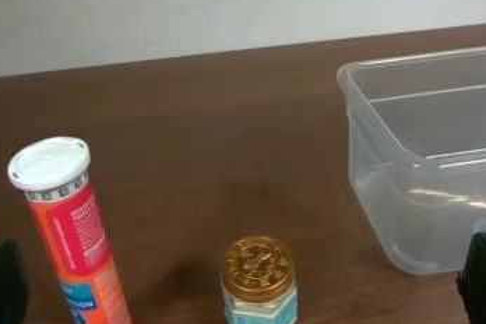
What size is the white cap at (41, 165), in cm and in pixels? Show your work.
Real size ≈ 3.3 cm
Edges: (8, 174), (88, 154)
Apparent size = √((88 - 8)² + (174 - 154)²) = 82 px
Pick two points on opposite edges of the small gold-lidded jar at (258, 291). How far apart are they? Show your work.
Real size ≈ 3.9 cm
Edges: (224, 291), (296, 291)
Apparent size = 296 - 224 = 72 px
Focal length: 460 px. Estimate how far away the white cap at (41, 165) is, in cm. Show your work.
Distance = focal length · real size / apparent size = 460 · 3.3 / 82 = 18.5 cm
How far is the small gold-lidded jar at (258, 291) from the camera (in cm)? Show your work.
Distance = focal length · real size / apparent size = 460 · 3.9 / 72 = 24.9 cm
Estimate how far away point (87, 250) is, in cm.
21.2
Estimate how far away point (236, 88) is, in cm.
53.6
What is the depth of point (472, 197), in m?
0.265
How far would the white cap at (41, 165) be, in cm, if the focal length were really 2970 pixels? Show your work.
Distance = focal length · real size / apparent size = 2970 · 3.3 / 82 = 119.5 cm
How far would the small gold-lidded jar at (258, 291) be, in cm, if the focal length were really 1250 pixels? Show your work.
Distance = focal length · real size / apparent size = 1250 · 3.9 / 72 = 67.7 cm
